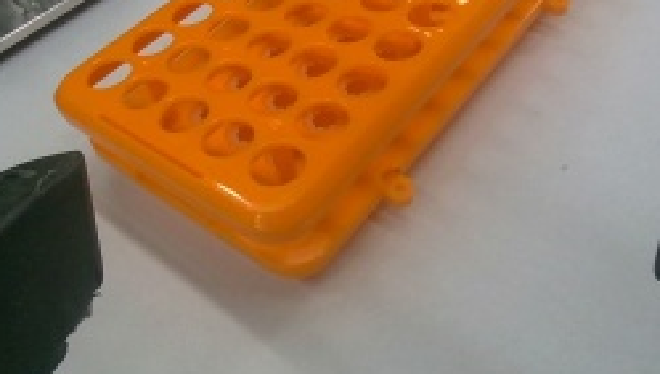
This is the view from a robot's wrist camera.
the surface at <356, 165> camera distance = 18.6 centimeters
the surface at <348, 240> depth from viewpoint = 21.9 centimeters
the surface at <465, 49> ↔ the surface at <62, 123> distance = 19.6 centimeters
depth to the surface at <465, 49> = 21.7 centimeters
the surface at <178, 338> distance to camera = 20.2 centimeters
